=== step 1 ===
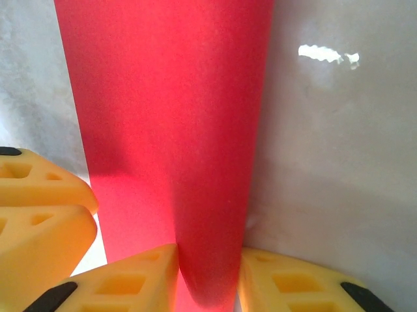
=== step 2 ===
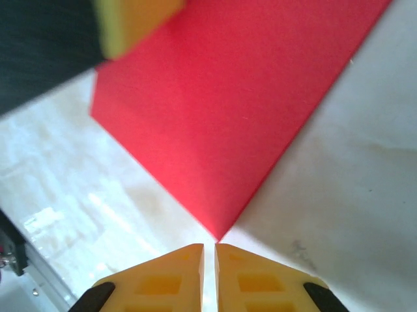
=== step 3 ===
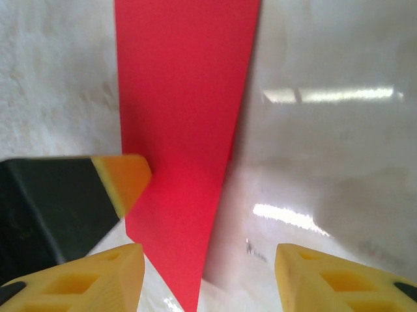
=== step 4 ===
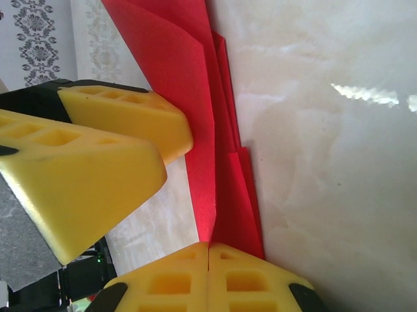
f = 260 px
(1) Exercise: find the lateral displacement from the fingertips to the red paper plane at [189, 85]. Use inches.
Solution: 0.3 inches left
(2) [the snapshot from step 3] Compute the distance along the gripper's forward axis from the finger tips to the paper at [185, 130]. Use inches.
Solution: 2.3 inches
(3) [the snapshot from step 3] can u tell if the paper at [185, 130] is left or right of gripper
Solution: Left
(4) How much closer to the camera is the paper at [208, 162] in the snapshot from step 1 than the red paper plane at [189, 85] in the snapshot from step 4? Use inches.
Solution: 1.1 inches
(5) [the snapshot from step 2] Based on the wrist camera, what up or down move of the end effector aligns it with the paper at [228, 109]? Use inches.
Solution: 1.9 inches up
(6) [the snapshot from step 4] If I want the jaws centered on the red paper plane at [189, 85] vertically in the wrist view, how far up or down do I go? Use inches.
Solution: 2.2 inches up
